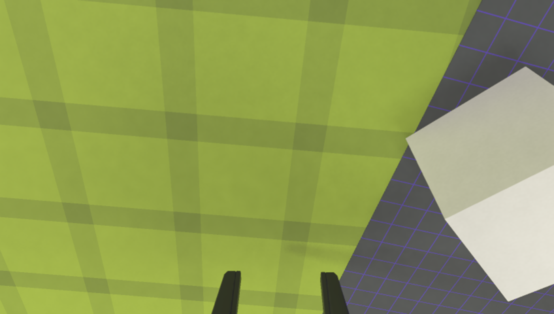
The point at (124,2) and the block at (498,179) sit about 9.6 cm from each other.
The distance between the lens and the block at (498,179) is 8.3 cm.
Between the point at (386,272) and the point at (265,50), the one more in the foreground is the point at (265,50).
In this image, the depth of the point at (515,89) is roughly 9.8 cm.
